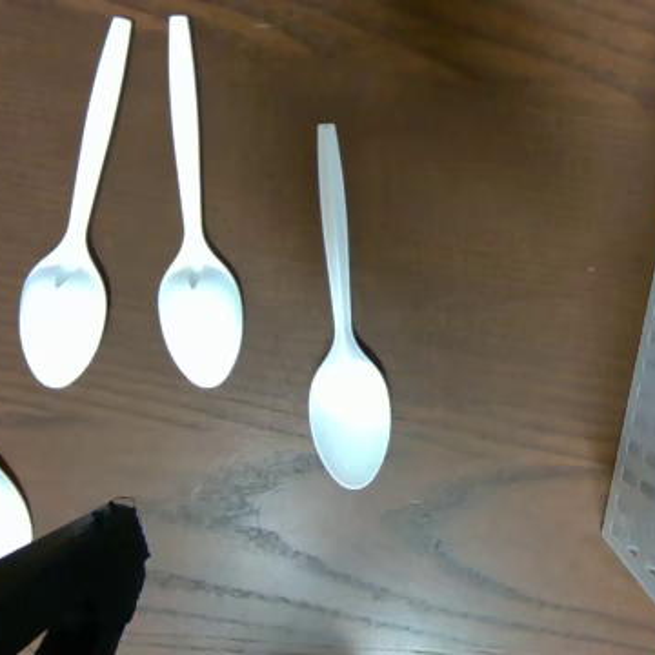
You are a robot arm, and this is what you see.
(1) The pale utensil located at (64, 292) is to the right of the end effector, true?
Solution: no
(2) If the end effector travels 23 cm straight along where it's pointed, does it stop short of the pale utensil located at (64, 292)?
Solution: no
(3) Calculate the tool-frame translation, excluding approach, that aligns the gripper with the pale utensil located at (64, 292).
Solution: left 15.8 cm and down 2.9 cm
